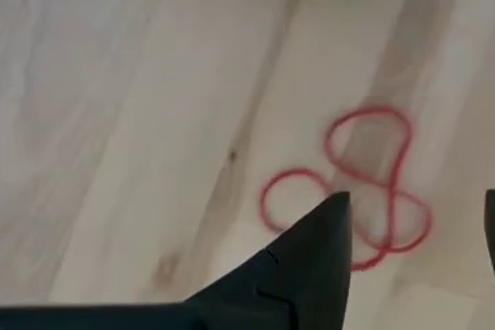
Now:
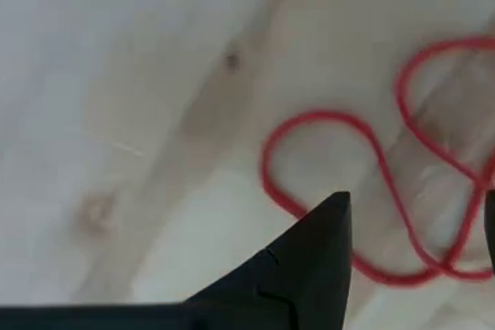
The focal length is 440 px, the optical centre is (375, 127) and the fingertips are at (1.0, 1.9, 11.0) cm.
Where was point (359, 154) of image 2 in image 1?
[314, 191]
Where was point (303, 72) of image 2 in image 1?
[272, 152]
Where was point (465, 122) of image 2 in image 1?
[370, 157]
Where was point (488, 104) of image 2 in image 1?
[380, 144]
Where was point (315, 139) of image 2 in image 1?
[288, 189]
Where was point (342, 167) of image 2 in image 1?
[307, 201]
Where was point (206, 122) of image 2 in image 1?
[224, 195]
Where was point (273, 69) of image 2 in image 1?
[256, 154]
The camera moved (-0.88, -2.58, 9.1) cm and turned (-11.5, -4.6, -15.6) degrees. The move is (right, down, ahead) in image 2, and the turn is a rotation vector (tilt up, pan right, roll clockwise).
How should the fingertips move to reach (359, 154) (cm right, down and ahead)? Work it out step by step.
In image 1: (314, 191)
Lens distortion: small
With the camera's turn undone = (314, 191) rotated by (11.5, 4.6, 15.6) degrees = (347, 89)
Disparity in y = 89 − 154 = -65 px
Pixels from centre = 89 − 127 = -38 px
Depth = (focal length × move down − pixels from centre × move ahead) / disparity = (440 × (-2.58) − (-38) × 9.1) / (-65) = (-1135.2 − (-345.8)) / (-65) = -789.4 / (-65) = 12.1 cm
Right of the camera = (x − centre x) × depth / focal length = (359 − 375) × 12.1 / 440 = -0.4 cm
Down from the camera = (y − centre y) × depth / focal length = (154 − 127) × 12.1 / 440 = 0.7 cm
From the fingertips = (right, down, depth) − fingertips = (-0.4, 0.7, 12.1) − (1.0, 1.9, 11.0) = (-1.4, -1.2, 1.1) cm
Is that point where the fingertips would close? no
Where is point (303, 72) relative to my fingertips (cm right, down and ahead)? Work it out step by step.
In image 1: (272, 152)
Lens distortion: small
With the camera's turn undone = (272, 152) rotated by (11.5, 4.6, 15.6) degrees = (316, 41)
Disparity in y = 41 − 72 = -31 px
Pixels from centre = 41 − 127 = -86 px
Depth = (focal length × move down − pixels from centre × move ahead) / disparity = (440 × (-2.58) − (-86) × 9.1) / (-31) = (-1135.2 − (-782.6)) / (-31) = -352.6 / (-31) = 11.4 cm
Right of the camera = (x − centre x) × depth / focal length = (303 − 375) × 11.4 / 440 = -1.9 cm
Down from the camera = (y − centre y) × depth / focal length = (72 − 127) × 11.4 / 440 = -1.4 cm
From the fingertips = (right, down, depth) − fingertips = (-1.9, -1.4, 11.4) − (1.0, 1.9, 11.0) = (-2.9, -3.3, 0.4) cm
Is that point where the fingertips would close? no
